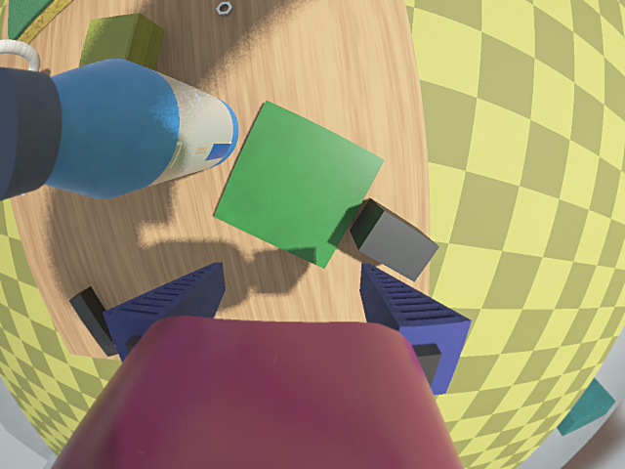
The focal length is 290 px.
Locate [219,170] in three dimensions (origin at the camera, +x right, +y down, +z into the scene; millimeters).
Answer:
(-61, -42, 179)

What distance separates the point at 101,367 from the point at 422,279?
0.34m

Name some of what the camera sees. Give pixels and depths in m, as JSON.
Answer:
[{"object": "nut", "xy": [222, 7], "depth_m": 0.142}, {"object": "block", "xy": [392, 240], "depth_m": 0.155}, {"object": "bottle", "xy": [106, 129], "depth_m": 0.057}, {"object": "tile", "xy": [297, 185], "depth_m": 0.176}]

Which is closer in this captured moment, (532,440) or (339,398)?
(339,398)

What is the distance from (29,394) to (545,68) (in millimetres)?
839

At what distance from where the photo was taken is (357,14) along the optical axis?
0.483 ft

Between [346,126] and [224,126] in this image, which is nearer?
[224,126]

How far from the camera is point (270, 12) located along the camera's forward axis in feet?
0.48

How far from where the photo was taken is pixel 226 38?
0.15m

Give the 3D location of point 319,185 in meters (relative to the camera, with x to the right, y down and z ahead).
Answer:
(0.005, -0.030, 0.176)

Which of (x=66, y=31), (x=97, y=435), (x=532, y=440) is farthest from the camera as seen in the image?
(x=532, y=440)

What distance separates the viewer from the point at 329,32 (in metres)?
0.15

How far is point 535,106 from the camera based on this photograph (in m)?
0.16

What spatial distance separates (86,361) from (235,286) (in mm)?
235

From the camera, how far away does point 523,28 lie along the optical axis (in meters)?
0.14

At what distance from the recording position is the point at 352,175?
174 millimetres

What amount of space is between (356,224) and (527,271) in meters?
0.17

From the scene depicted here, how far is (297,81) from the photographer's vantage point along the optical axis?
0.16m
